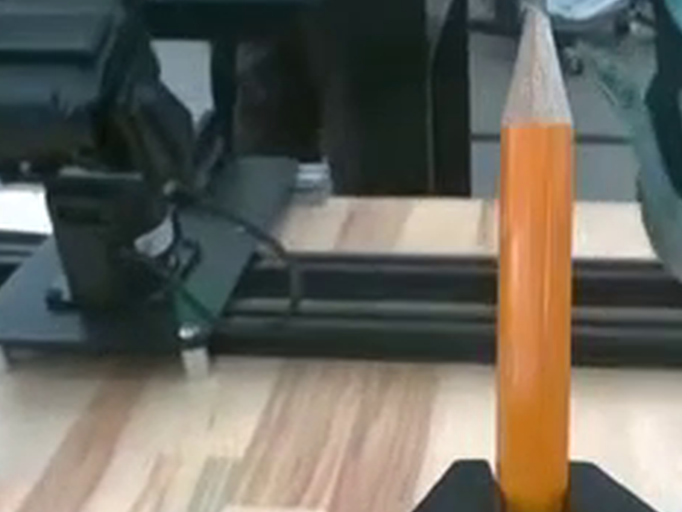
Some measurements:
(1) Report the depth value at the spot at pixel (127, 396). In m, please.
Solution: In camera coordinates, the spot at pixel (127, 396) has a depth of 0.468 m.
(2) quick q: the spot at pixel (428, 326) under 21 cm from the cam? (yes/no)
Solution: No.
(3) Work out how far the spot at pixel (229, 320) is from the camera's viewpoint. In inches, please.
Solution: The spot at pixel (229, 320) sits 19.2 in from the camera.
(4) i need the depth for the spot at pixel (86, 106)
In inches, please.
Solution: The range from the camera to the spot at pixel (86, 106) is 16.8 in.
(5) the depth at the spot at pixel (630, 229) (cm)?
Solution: In this image, the depth of the spot at pixel (630, 229) is roughly 55.5 cm.
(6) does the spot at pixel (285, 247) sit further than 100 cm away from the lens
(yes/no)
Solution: No.
